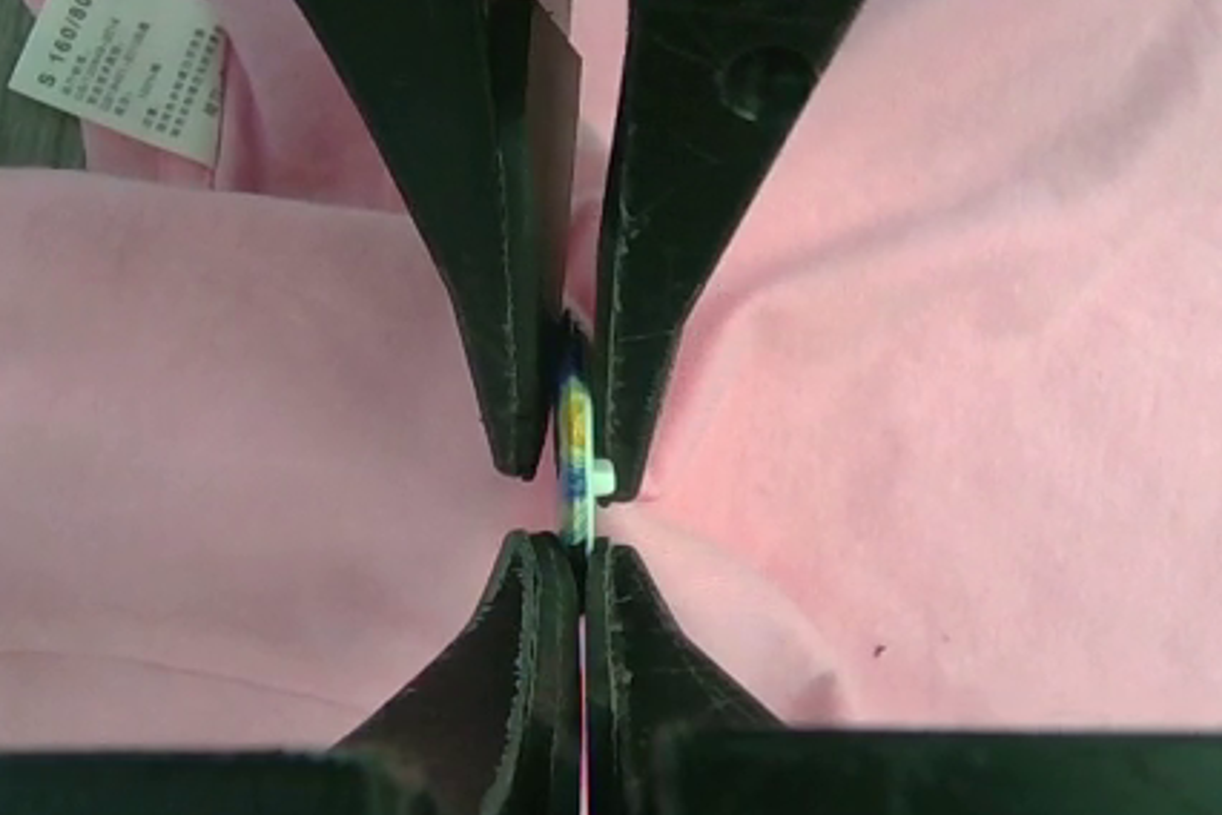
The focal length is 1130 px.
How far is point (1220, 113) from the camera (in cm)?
27.8
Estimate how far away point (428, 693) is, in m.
0.09
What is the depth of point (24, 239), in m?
0.21
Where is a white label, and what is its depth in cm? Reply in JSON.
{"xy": [121, 50], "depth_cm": 22.3}
